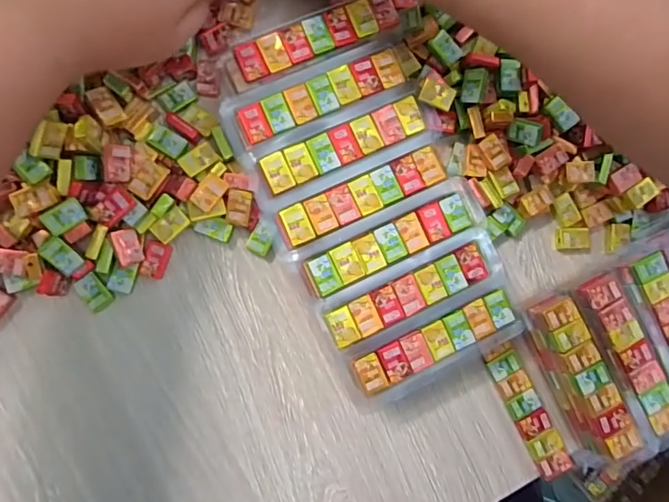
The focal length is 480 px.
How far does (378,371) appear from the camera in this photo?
326 millimetres

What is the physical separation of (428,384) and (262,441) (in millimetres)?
134

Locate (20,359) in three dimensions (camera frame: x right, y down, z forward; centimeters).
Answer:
(-22.3, 7.7, 33.8)

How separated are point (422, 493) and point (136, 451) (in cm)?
21.7

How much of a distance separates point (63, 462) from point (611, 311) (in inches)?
16.23

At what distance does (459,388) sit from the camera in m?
0.38

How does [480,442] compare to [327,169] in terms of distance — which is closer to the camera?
[327,169]

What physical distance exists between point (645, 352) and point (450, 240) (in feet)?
0.56

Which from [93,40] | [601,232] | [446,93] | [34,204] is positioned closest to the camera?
[93,40]

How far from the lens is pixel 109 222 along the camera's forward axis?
12.75 inches

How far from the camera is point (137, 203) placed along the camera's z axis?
33.4 centimetres

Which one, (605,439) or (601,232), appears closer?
(605,439)

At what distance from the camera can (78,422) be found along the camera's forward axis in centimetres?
34.1

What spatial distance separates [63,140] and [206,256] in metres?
0.12

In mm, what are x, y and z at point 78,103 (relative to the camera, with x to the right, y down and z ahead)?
(-173, -99, 320)

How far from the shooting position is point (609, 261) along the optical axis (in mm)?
396

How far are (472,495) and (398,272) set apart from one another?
18.9 centimetres

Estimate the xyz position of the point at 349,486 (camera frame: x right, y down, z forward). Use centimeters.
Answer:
(1.1, 17.8, 36.0)

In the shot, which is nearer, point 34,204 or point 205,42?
point 34,204

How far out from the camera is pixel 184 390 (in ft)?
1.15

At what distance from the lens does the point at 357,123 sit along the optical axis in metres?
0.34

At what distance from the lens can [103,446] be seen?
1.126 ft

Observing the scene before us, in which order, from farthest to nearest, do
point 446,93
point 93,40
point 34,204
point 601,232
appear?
point 601,232 > point 446,93 > point 34,204 > point 93,40
